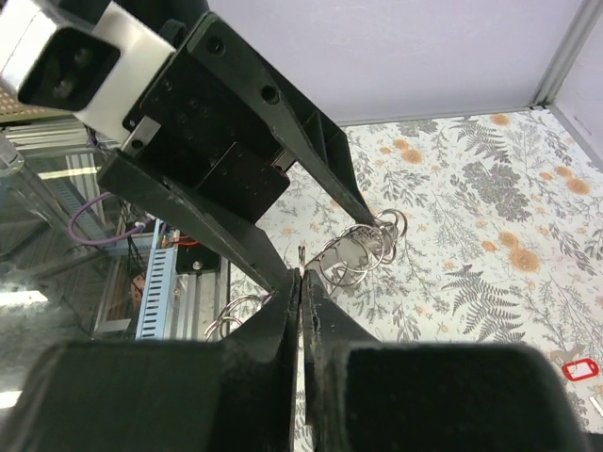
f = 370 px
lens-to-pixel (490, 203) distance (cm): 65
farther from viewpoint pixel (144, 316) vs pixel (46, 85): pixel (144, 316)
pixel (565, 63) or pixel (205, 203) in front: pixel (205, 203)
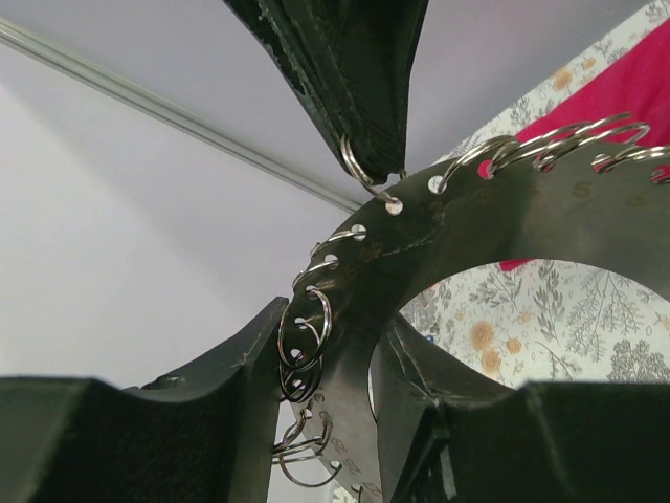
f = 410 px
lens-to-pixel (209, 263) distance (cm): 77
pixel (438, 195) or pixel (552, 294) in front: pixel (438, 195)
